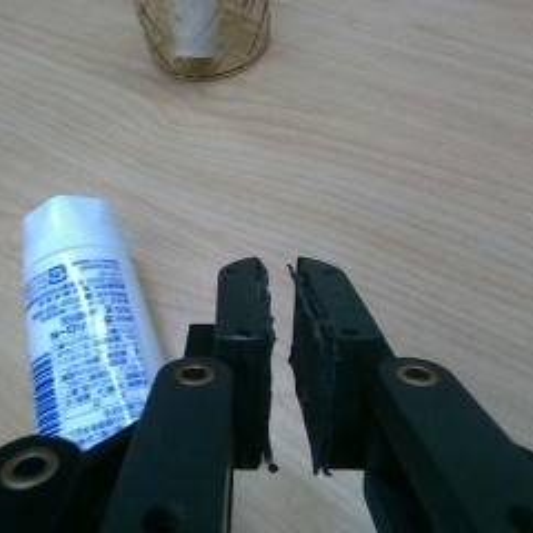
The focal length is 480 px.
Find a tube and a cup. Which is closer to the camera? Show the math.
Tube: at (78, 323), depth ≈ 14.9 cm
Cup: at (203, 38), depth ≈ 25.4 cm
Depths: 14.9 < 25.4
Closer: tube
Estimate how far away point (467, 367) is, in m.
0.16
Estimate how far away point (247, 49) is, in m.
0.27
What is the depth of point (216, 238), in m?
0.21
